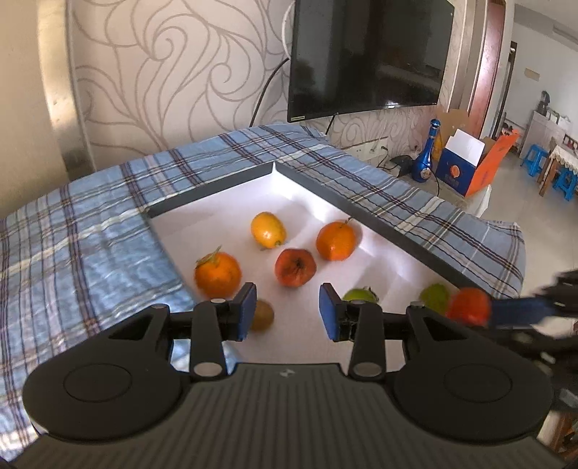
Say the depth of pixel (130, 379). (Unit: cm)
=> 5.0
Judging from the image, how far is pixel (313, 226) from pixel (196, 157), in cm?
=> 23.5
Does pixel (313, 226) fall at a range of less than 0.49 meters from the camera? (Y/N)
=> Y
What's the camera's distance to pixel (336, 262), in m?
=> 0.252
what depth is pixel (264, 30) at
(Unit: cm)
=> 50.7
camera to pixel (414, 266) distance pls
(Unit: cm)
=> 22.4
